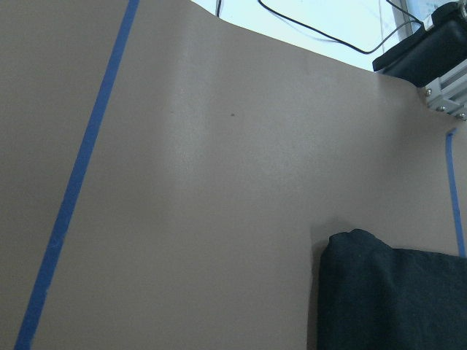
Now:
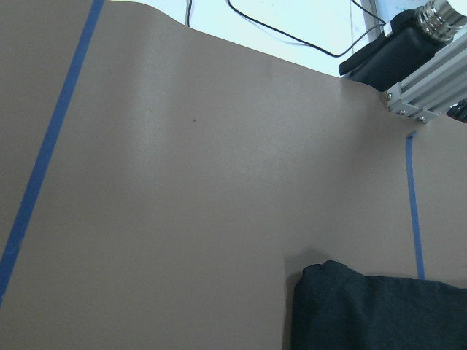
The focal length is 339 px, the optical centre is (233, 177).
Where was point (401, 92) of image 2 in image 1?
[442, 87]
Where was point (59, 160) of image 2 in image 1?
[101, 152]
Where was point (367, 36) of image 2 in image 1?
[397, 32]
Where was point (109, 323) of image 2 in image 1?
[153, 319]
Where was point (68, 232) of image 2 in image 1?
[110, 225]
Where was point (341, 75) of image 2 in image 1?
[375, 71]
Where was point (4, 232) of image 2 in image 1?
[48, 224]
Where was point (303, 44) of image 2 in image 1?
[333, 41]
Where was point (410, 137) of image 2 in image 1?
[450, 134]
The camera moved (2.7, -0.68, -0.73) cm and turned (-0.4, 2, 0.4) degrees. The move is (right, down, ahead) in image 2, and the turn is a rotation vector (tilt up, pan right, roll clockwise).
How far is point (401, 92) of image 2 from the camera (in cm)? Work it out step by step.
Same point in image 1: (442, 87)
Lens distortion: small
With the camera's turn undone = (442, 87) rotated by (0.4, -2, -0.4) degrees = (426, 85)
Parallax in x = 426 − 401 = 25 px
Pixels from centre = 426 − 233 = 193 px
Depth = (focal length × move right − pixels from centre × move ahead) ÷ parallax = (339 × 2.7 − 193 × (-0.73)) ÷ 25 = (915.3 − (-140.89)) ÷ 25 = 1056.19 ÷ 25 = 42.2 cm
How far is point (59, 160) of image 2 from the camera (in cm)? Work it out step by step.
Same point in image 1: (101, 152)
Lens distortion: small
With the camera's turn undone = (101, 152) rotated by (0.4, -2, -0.4) degrees = (87, 150)
Parallax in x = 87 − 59 = 28 px
Pixels from centre = 87 − 233 = -146 px
Depth = (focal length × move right − pixels from centre × move ahead) ÷ parallax = (339 × 2.7 − (-146) × (-0.73)) ÷ 28 = (915.3 − 106.58) ÷ 28 = 808.72 ÷ 28 = 28.9 cm
